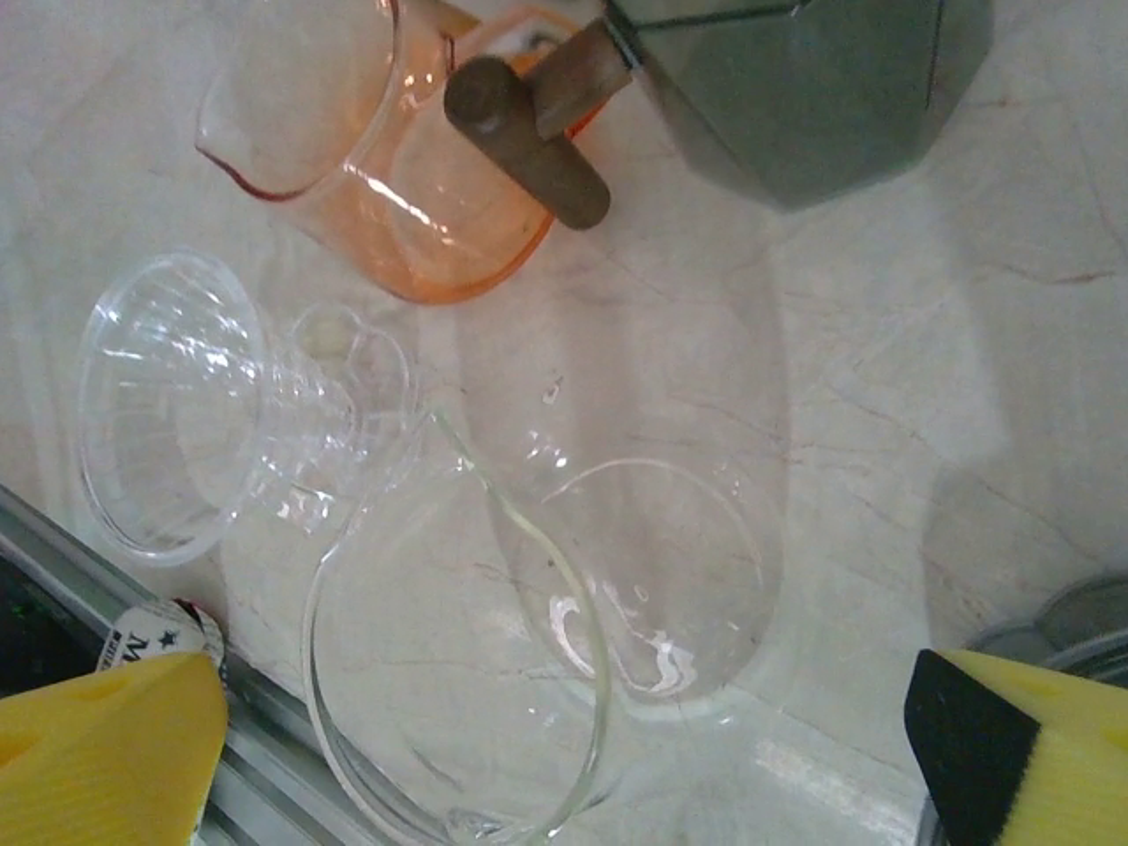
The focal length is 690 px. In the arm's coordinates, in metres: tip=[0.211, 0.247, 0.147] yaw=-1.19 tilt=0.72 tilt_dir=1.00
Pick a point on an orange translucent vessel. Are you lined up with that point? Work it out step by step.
Orange translucent vessel: at (385, 148)
Spot straight below the gripper: (765, 578)
Error right in the image ~ -0.087 m
Error up in the image ~ 0.126 m
Image right, in the arm's axes = (cos(yaw), sin(yaw)) = (cos(-1.19), sin(-1.19)) = (0.372, -0.928)
Image up, in the arm's axes = (-sin(yaw), cos(yaw)) = (0.928, 0.372)
Move = error right * image right + error up * image up = -0.087 * (0.372, -0.928) + 0.126 * (0.928, 0.372) = (0.085, 0.128) m
New position = tip + move = (0.211, 0.247) + (0.085, 0.128) = (0.296, 0.375) m
Length of the move = sqrt(0.085**2 + 0.128**2) = 0.154 m
Lined up (within 0.02 m)? 0.154 >= 0.02, so no
